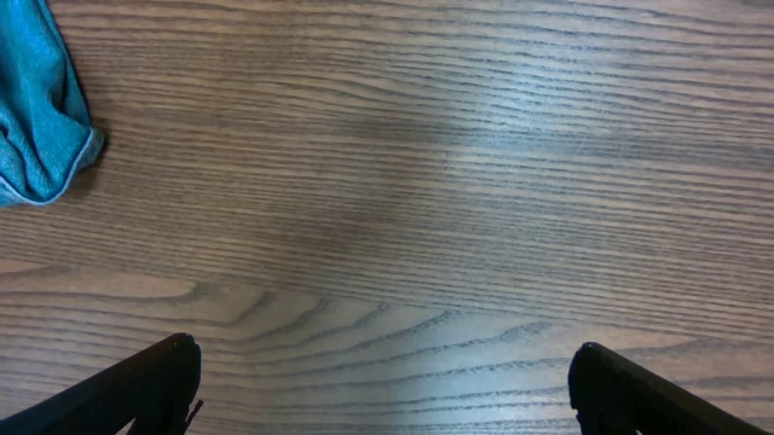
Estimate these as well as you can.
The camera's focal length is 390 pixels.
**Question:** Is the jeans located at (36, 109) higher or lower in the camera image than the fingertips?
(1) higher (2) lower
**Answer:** (1)

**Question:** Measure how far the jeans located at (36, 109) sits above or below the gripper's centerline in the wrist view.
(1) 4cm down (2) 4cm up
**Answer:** (2)

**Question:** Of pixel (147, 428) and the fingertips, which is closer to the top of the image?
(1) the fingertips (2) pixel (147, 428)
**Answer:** (1)

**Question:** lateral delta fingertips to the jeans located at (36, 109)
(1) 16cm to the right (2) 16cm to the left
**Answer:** (2)

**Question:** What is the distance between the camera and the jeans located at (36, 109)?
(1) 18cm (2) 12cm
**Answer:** (1)

